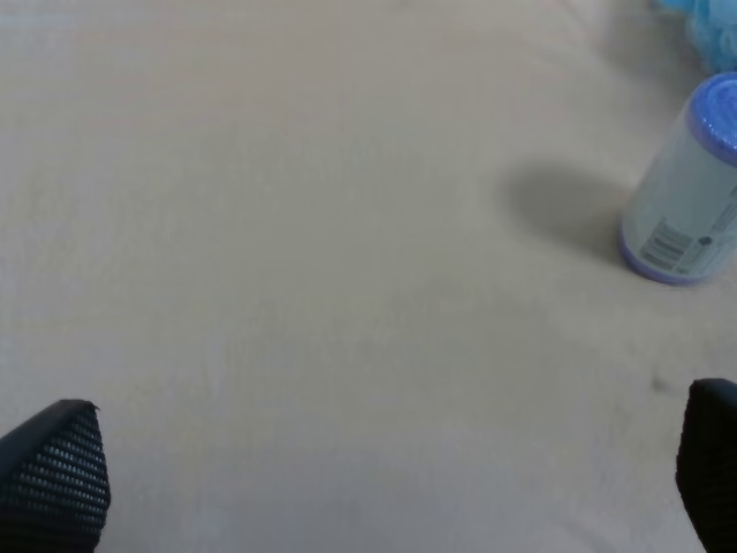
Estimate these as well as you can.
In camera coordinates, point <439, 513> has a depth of three hundred fifty-two millimetres.
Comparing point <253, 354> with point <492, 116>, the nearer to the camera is point <253, 354>.
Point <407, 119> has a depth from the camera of four hundred ninety-eight millimetres.
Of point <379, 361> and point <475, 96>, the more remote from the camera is point <475, 96>.
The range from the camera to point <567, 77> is five hundred twenty-eight millimetres.
